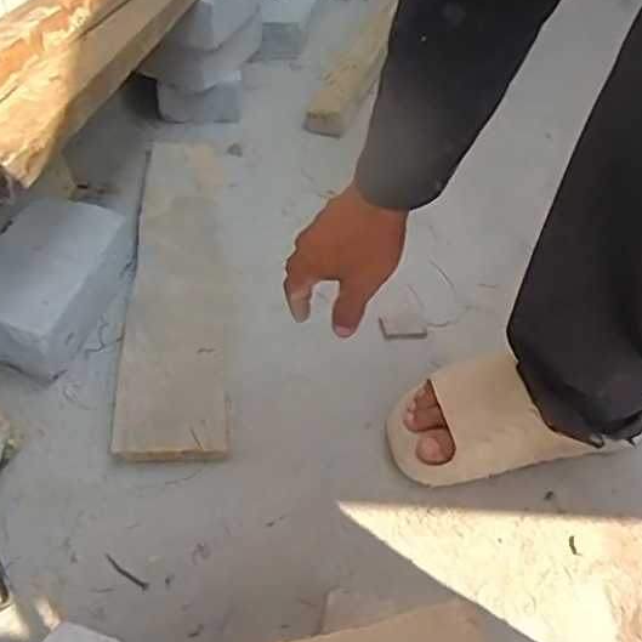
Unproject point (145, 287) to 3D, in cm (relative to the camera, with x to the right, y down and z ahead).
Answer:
(-21.1, -4.1, 82.5)

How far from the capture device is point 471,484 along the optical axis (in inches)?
27.37

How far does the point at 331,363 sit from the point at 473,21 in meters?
0.480

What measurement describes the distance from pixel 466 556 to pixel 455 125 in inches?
15.68

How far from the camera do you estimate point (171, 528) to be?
2.088 ft

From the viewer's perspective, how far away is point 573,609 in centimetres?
62.6

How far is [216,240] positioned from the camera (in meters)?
0.931

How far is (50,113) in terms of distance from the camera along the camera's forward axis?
2.049ft

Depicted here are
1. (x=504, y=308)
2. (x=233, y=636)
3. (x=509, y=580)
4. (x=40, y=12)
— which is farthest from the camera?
(x=504, y=308)

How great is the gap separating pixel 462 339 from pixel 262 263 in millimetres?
280

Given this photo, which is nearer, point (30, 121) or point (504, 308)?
point (30, 121)

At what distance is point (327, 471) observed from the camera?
27.46 inches

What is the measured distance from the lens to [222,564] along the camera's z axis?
0.619 meters

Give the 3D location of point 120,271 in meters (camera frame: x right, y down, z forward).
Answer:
(-0.252, -0.063, 0.867)

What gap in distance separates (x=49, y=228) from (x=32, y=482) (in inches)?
12.21

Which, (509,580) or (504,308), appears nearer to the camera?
(509,580)

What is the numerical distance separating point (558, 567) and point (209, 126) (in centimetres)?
85.2

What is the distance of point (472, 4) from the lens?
377mm

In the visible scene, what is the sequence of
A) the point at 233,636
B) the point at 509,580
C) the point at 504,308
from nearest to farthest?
the point at 233,636 < the point at 509,580 < the point at 504,308

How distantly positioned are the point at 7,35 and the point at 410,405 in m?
0.542

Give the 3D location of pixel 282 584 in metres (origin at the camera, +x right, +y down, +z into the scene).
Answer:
(-0.035, 0.234, 0.611)

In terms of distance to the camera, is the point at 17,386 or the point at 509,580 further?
the point at 17,386

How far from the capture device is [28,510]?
63.1 cm
